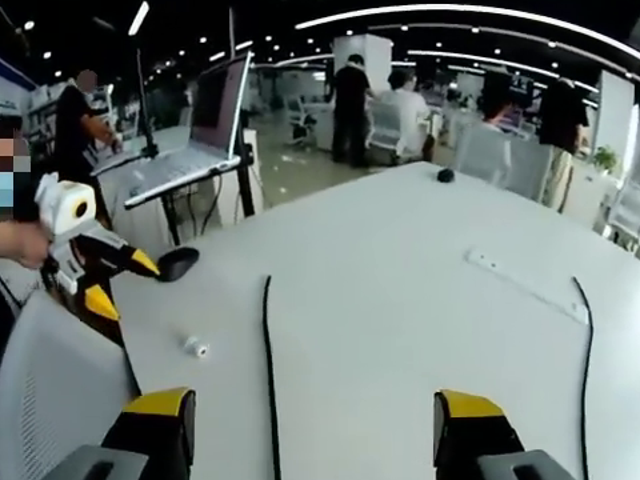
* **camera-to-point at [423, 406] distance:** 26.1 cm
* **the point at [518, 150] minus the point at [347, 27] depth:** -363.7 cm
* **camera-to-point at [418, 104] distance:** 261.0 cm
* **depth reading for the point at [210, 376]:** 29.7 cm
